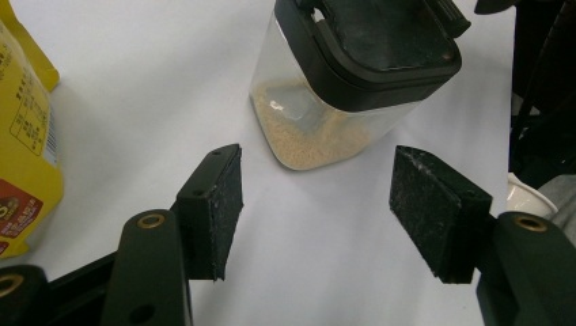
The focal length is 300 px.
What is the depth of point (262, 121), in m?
0.184
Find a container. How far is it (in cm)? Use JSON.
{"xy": [359, 57], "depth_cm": 11.2}
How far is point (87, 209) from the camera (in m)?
0.138
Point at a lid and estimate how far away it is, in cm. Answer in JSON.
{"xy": [375, 49], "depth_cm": 11.8}
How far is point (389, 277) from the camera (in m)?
0.172
